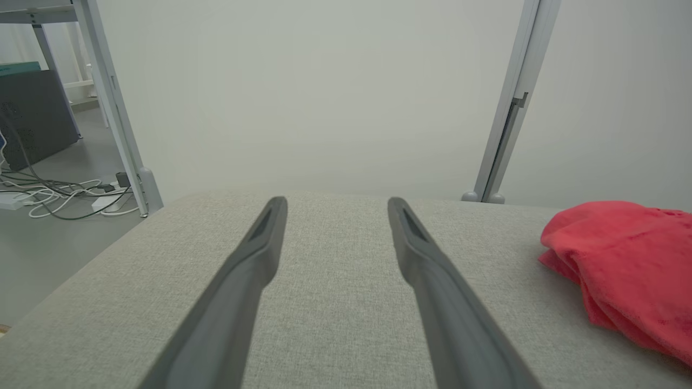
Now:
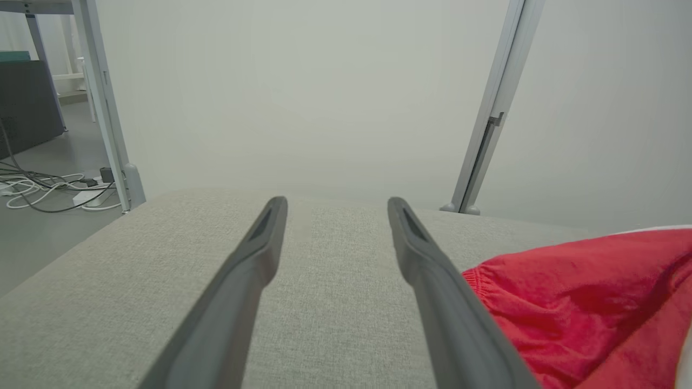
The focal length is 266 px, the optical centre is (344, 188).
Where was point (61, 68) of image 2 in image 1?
[72, 76]
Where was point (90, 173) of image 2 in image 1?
[107, 178]
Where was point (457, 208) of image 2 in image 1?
[480, 197]
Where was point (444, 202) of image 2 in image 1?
[465, 190]
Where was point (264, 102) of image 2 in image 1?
[274, 98]
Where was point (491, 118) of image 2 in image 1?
[514, 99]
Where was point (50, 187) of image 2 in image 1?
[69, 194]
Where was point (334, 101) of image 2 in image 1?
[347, 91]
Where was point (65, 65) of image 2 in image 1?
[75, 72]
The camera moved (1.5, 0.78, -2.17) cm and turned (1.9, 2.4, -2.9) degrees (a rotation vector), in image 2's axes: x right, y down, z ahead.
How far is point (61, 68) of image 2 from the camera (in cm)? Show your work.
Same point in image 1: (72, 76)
Lens distortion: too large to triangulate
Estimated depth ≈ 255.7 cm
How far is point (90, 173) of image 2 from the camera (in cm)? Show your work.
Same point in image 1: (107, 178)
Lens distortion: too large to triangulate
Estimated depth ≈ 124.4 cm
